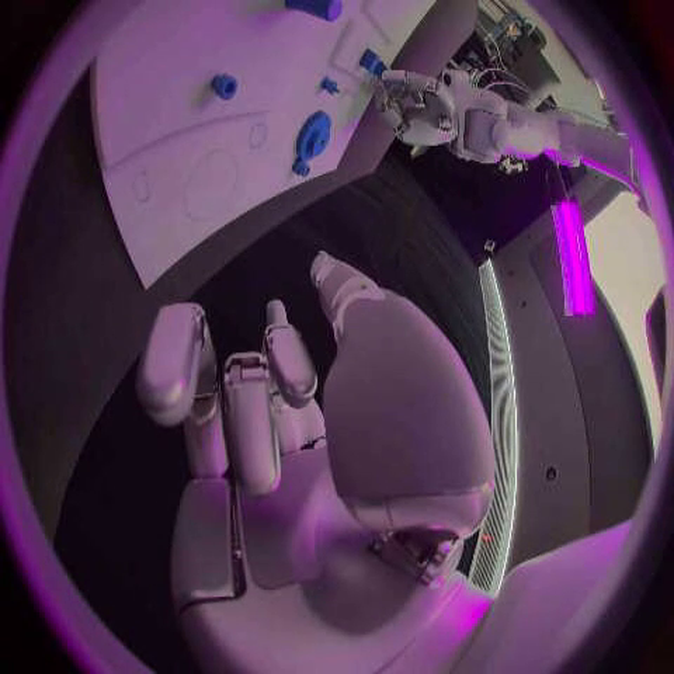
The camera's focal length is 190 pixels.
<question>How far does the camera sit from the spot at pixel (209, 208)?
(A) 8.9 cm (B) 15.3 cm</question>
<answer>B</answer>
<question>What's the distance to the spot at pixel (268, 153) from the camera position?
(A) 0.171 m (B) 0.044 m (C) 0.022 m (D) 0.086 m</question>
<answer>A</answer>
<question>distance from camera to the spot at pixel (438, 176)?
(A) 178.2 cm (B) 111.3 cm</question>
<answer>A</answer>
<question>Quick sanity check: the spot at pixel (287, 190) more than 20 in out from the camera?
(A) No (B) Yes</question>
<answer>A</answer>
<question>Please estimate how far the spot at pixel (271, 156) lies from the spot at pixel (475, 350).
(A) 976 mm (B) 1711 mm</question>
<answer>B</answer>
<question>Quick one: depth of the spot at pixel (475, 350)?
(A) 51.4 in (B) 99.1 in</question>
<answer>A</answer>
